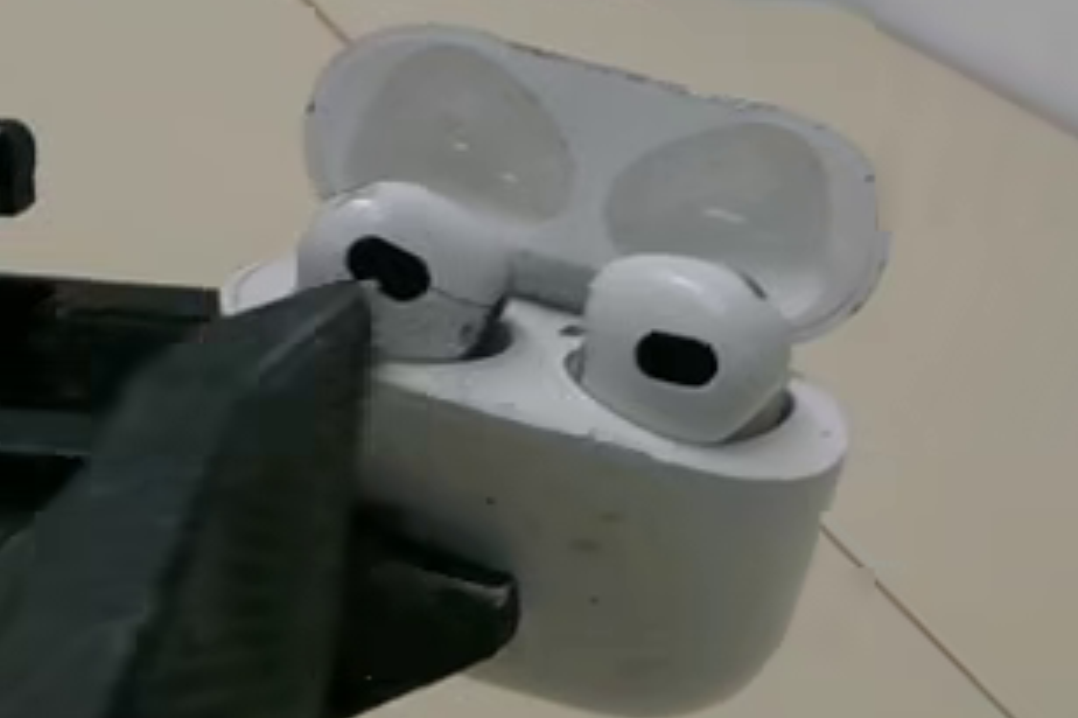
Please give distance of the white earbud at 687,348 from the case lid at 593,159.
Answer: 2.1 centimeters.
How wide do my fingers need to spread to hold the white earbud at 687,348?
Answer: 1.6 centimeters.
